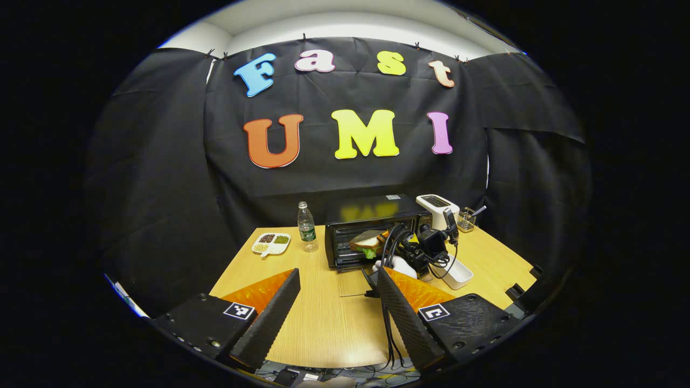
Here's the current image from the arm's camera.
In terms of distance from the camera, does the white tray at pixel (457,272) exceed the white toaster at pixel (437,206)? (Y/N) N.
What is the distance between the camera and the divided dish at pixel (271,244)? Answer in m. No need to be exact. 0.61
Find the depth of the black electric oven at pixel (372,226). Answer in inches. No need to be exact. 19
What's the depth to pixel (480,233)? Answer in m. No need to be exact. 0.58
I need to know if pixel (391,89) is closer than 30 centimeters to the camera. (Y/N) N.
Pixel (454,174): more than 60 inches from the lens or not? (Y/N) N.
